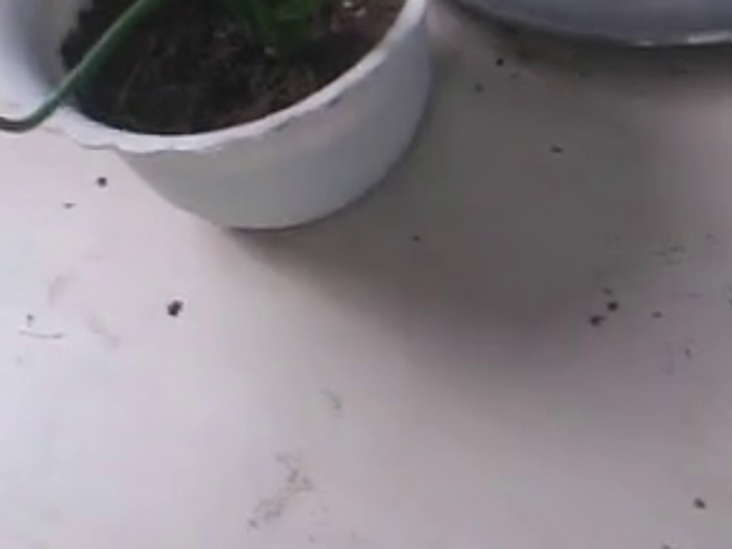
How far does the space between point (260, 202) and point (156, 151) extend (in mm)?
50

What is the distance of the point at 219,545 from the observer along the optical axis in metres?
0.326

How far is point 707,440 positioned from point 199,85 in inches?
6.29

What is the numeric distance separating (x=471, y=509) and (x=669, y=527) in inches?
1.90

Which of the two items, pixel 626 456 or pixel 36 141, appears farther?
pixel 36 141

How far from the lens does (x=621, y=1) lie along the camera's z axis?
0.373m

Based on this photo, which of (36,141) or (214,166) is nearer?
(214,166)

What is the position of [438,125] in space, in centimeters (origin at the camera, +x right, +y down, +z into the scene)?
(2.2, -4.4, 37.1)

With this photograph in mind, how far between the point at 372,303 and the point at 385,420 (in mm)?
35

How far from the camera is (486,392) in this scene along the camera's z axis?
1.080 ft

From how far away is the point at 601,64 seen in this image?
1.211 ft

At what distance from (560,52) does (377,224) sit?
78mm

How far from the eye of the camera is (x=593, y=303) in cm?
33.5

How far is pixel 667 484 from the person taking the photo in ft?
1.011

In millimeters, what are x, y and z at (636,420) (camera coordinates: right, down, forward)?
(69, 37, 317)

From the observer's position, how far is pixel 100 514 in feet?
1.104

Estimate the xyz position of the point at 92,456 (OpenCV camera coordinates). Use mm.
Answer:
(-74, 49, 345)

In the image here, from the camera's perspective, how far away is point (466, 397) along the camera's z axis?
33.0 centimetres

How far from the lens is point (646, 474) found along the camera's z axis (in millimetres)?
311
